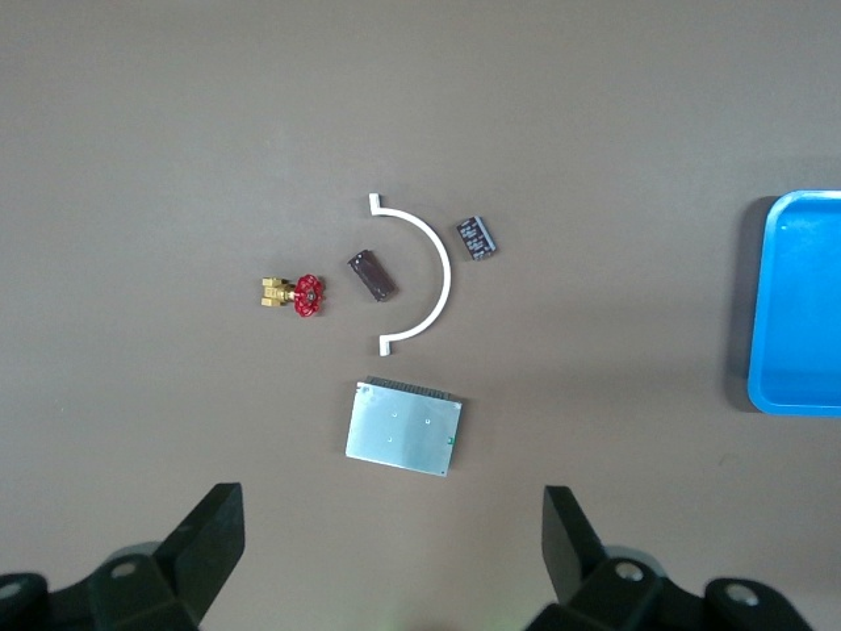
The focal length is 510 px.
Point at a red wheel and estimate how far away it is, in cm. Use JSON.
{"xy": [308, 289], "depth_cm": 61.4}
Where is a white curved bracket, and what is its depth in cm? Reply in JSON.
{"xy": [377, 210], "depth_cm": 60.7}
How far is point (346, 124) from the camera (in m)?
0.618
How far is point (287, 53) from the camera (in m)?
0.610
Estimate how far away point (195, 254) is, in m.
0.652
